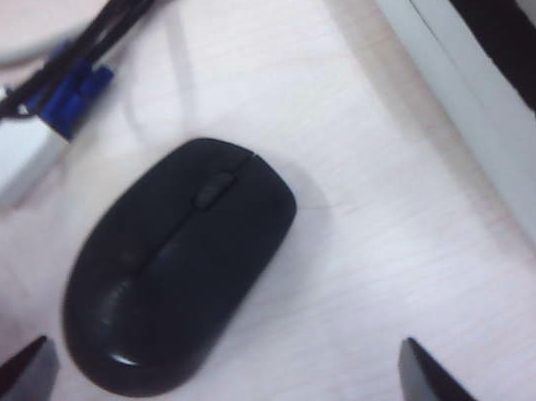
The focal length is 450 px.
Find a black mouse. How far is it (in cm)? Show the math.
Position in the image: (166, 266)
Opposite edges: (92, 380), (245, 148)
Apparent size = sqrt((245 - 92)^2 + (380 - 148)^2) = 278 px
True size: about 9.6 cm
Distance = focal length * true size / apparent size = 450 * 9.6 / 278 = 15.5 cm
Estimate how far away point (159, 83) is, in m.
0.21
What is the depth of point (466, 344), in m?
0.16
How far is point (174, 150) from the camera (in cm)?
18.5
